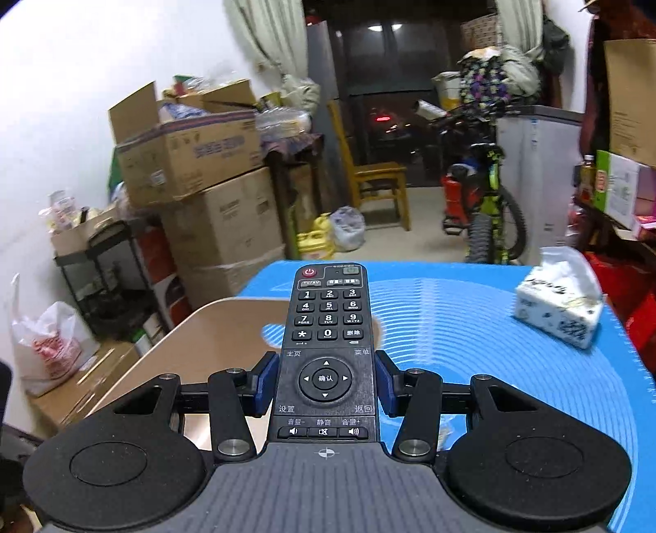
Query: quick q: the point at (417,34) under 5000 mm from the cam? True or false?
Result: true
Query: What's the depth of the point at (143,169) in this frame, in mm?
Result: 752
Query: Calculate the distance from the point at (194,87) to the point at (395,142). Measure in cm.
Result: 208.1
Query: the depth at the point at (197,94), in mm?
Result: 1005
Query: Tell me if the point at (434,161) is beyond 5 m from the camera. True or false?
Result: false
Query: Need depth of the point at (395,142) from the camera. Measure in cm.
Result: 278.4
